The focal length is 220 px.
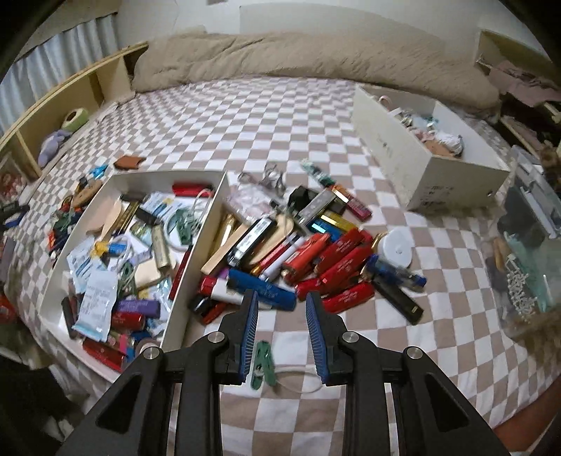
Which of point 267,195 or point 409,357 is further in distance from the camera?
point 267,195

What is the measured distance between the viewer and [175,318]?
187 millimetres

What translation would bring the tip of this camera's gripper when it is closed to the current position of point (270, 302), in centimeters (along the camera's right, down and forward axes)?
(-1.1, 2.9, 9.0)

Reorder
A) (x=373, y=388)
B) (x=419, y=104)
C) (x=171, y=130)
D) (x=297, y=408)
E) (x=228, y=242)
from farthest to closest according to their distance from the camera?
1. (x=171, y=130)
2. (x=419, y=104)
3. (x=228, y=242)
4. (x=297, y=408)
5. (x=373, y=388)

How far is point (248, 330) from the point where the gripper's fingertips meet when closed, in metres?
0.05

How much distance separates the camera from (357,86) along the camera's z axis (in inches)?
13.50

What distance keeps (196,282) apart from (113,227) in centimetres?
21.1

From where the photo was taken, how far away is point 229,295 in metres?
0.22

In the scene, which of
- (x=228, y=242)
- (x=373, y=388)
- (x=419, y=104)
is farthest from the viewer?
(x=419, y=104)

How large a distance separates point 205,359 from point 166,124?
26.27 inches

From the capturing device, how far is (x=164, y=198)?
0.33 metres

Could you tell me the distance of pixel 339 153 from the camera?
0.38m

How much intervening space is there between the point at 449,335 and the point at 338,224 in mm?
212

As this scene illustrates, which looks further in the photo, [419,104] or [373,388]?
[419,104]

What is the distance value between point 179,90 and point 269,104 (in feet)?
1.80

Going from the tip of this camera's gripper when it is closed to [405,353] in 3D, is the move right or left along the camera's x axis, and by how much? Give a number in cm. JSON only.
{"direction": "right", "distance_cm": 4.8}

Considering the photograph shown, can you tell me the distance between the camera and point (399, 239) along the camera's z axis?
0.797ft

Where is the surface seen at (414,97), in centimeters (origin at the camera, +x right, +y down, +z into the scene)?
(32.5, -34.2, 34.9)

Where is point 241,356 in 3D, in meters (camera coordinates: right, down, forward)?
(-0.014, 0.044, 0.072)

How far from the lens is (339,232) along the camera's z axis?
0.27 metres

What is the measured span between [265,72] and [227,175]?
0.76 m

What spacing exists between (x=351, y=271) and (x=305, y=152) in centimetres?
25.9

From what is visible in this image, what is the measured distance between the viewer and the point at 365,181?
33.0 cm

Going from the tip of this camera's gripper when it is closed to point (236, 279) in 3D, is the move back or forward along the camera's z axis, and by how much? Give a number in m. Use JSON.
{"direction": "forward", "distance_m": 0.092}

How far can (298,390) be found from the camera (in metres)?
0.17

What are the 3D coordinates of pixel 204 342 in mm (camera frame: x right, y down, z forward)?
(-29, 40, 74)
